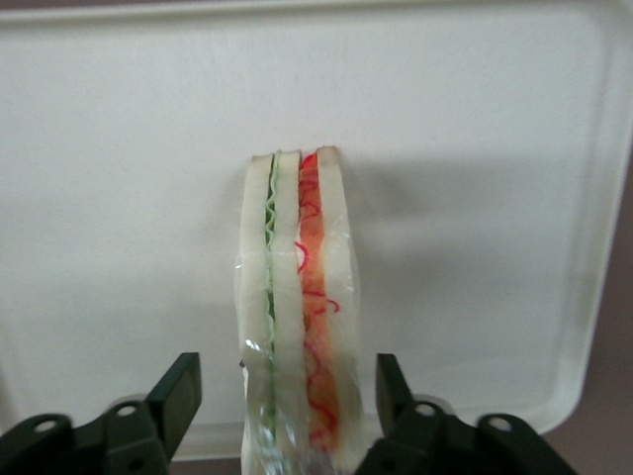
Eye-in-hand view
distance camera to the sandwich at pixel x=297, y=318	15 centimeters.
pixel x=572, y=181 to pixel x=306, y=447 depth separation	8 centimeters.
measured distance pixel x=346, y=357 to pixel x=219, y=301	11 centimeters.
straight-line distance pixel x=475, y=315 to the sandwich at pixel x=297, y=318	14 centimeters.
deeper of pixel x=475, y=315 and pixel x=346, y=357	Pixel x=475, y=315.
